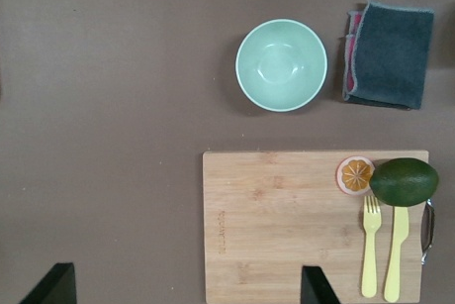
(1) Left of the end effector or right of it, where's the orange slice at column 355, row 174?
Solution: right
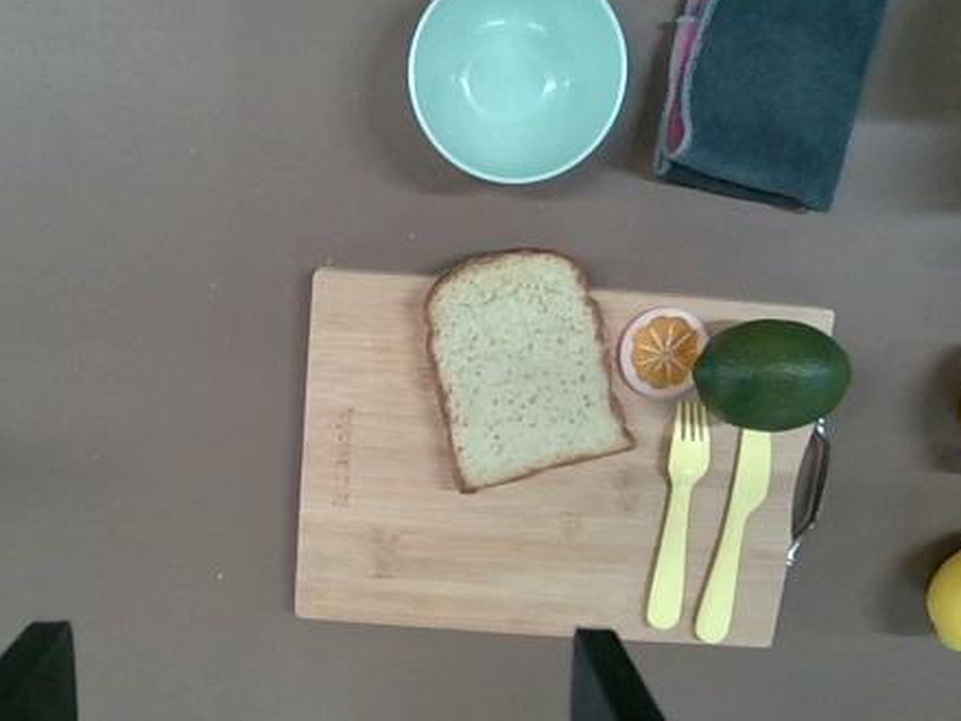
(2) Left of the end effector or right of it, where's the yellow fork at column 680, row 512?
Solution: right
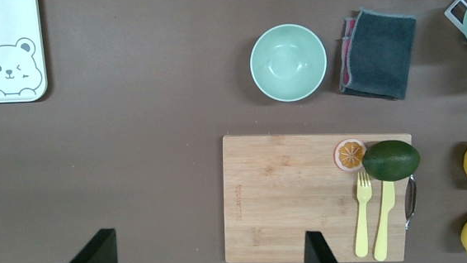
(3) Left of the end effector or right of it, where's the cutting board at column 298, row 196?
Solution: right
